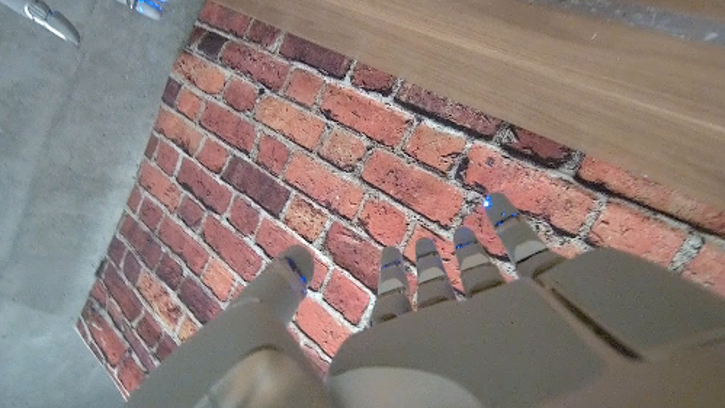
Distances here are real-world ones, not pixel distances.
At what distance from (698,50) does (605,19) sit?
0.055m

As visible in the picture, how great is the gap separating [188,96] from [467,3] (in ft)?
2.399

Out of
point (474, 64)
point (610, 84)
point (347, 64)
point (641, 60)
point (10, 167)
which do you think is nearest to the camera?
point (641, 60)

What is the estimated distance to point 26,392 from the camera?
3.051 ft

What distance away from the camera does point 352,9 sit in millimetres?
413

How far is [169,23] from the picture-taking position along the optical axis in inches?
33.06

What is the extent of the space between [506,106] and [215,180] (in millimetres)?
601

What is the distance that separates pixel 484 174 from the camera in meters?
0.481

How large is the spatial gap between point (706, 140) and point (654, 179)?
13.3 centimetres

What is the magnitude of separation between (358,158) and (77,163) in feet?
2.364

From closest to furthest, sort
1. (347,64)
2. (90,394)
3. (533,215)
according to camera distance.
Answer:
(533,215), (347,64), (90,394)

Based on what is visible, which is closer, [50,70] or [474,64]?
[474,64]

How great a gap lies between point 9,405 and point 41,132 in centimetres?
73.9

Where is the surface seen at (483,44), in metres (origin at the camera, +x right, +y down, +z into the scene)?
(0.120, -0.145, 0.325)

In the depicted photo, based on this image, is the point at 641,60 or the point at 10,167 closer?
the point at 641,60

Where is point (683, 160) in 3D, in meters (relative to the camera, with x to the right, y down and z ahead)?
(0.319, -0.039, 0.315)

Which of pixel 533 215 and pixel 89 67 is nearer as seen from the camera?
pixel 533 215

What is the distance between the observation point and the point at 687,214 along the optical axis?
0.375 m

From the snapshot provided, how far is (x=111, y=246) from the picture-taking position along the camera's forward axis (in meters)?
0.893

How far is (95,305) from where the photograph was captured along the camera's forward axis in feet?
2.944

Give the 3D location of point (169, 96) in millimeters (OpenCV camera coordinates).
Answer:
(-481, -245, 832)

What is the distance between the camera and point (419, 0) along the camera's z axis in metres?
0.314

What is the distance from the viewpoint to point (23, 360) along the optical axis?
0.891 m
